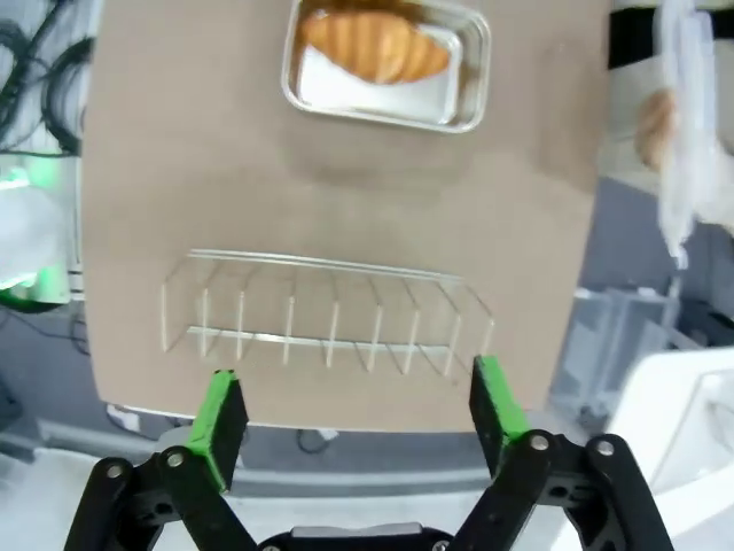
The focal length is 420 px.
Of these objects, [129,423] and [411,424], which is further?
[129,423]

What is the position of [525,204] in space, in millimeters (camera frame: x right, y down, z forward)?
(182, -90, 451)

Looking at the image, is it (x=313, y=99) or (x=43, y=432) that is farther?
(x=43, y=432)

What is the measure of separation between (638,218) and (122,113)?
5.717 feet

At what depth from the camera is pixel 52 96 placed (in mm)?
448

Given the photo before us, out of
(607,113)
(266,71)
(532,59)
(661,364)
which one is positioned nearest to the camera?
(266,71)

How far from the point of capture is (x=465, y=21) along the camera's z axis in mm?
350

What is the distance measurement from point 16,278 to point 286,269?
420 mm

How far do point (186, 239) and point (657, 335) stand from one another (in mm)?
1812

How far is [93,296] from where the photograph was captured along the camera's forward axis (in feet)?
1.361

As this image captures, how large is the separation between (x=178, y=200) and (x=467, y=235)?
313mm

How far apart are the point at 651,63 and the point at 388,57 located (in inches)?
12.38

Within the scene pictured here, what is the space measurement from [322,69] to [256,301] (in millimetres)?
253

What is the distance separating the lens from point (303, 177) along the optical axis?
1.352 feet

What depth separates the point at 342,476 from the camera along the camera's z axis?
162.0cm

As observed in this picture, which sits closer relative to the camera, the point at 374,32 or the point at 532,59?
the point at 374,32

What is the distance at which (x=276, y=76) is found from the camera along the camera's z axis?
1.238ft

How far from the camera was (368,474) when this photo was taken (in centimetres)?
163.4

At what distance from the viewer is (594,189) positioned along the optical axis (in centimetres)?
45.7

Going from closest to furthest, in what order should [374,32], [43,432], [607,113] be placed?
1. [374,32]
2. [607,113]
3. [43,432]

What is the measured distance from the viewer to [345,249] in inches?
17.34

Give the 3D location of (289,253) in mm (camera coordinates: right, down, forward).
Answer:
(-81, -32, 433)

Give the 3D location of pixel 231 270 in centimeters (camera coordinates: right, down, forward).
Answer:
(-14.4, -1.4, 43.0)
